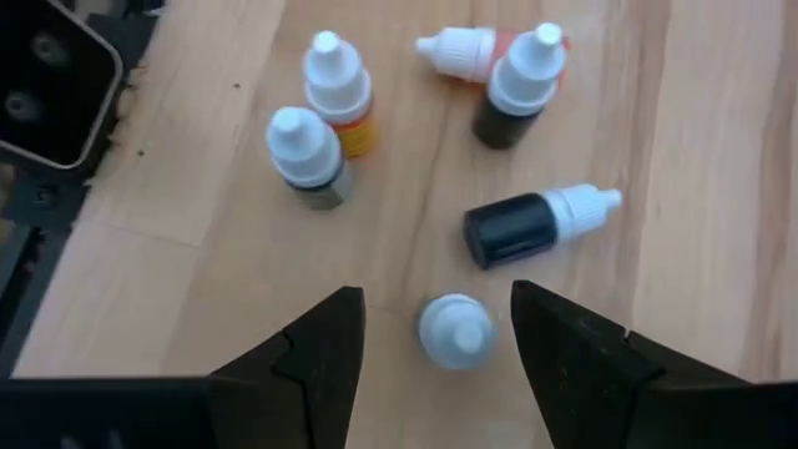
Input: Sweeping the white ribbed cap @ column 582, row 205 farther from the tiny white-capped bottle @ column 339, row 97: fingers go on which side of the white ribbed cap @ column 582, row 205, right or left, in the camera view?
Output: left
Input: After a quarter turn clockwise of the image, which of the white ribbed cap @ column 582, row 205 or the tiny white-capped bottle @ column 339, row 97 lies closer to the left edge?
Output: the white ribbed cap
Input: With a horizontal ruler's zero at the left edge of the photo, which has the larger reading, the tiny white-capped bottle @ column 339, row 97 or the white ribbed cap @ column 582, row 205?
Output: the white ribbed cap
